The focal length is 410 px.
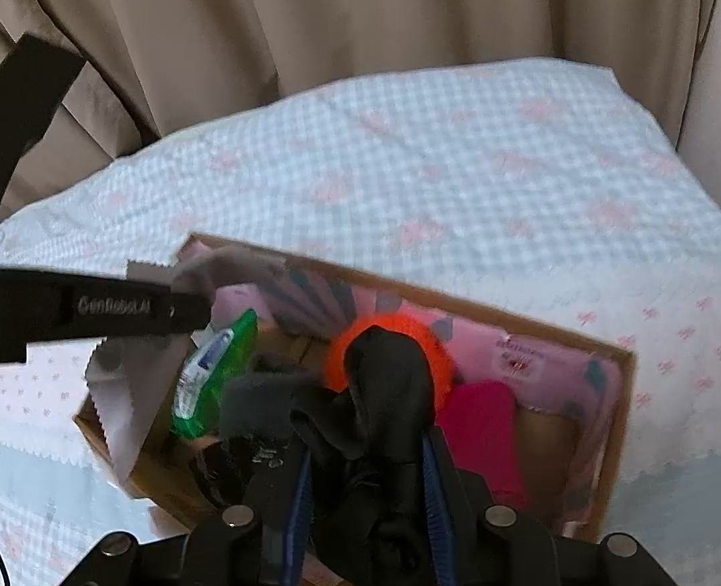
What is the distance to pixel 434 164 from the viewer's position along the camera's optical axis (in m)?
0.42

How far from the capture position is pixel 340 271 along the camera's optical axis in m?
0.24

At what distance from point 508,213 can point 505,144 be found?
100mm

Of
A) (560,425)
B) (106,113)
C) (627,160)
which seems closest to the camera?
(560,425)

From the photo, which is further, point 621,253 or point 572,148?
point 572,148

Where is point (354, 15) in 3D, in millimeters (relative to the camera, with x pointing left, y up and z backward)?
(9, 441, -540)

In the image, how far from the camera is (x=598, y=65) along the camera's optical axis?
0.54 m

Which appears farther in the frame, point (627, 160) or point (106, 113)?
point (106, 113)

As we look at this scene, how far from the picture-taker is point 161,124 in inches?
25.83

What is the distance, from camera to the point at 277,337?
1.105 feet

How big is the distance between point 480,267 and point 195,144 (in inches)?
16.47

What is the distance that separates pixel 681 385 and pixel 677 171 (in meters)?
0.27

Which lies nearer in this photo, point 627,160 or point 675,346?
point 675,346

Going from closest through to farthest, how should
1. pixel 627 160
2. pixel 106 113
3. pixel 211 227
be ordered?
pixel 627 160, pixel 211 227, pixel 106 113

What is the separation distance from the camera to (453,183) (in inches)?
15.68

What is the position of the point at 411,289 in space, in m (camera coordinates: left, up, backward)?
(-0.027, 0.002, -0.216)

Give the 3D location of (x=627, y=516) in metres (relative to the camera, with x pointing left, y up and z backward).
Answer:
(-0.171, -0.137, -0.191)

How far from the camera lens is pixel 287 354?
0.33 m

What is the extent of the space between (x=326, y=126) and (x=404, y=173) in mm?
122

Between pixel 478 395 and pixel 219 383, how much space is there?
0.582 feet

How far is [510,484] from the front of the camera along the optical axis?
15.7cm

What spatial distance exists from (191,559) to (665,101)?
0.79 meters

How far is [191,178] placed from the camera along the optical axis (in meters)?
0.51
